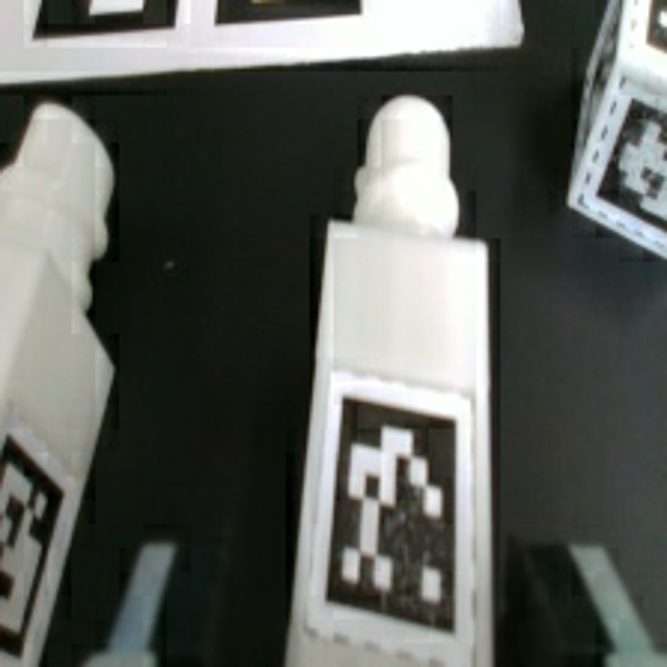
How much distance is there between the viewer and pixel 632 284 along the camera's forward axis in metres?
0.120

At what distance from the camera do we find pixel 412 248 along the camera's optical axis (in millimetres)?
90

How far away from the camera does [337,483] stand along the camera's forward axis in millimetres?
78

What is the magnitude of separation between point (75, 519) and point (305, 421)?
5.4cm

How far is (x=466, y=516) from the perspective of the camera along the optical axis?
0.248 feet

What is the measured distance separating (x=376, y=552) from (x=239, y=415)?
0.050 meters

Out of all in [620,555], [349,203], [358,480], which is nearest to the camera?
[358,480]

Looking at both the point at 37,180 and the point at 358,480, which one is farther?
the point at 37,180

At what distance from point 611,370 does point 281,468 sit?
8.0 centimetres

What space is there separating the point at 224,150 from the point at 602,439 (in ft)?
0.355

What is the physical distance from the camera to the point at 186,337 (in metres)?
0.121

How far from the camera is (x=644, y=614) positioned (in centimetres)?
9.8

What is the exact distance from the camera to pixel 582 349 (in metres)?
0.116

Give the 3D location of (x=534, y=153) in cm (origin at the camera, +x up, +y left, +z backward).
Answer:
(2.8, -5.5, -13.3)

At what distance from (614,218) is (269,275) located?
91 mm

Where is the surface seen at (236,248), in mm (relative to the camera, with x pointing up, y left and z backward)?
(12, 28, -128)

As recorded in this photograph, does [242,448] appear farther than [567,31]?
No

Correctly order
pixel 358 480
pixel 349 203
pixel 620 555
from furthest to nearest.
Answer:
pixel 349 203 → pixel 620 555 → pixel 358 480

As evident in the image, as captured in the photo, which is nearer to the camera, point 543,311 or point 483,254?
point 483,254

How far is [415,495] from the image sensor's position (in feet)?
0.253

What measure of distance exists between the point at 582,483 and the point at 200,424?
0.089 meters

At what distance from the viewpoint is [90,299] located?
11.4 cm

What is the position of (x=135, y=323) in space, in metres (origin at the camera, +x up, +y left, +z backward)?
(0.001, 0.053, -0.123)
